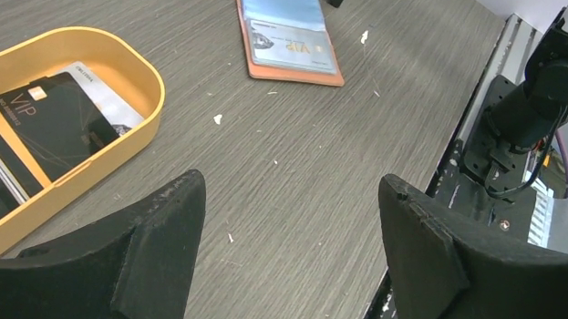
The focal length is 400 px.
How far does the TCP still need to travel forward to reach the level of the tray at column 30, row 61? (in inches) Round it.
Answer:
Something like 5 in.
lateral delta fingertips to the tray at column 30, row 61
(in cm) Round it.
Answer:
19 cm left.
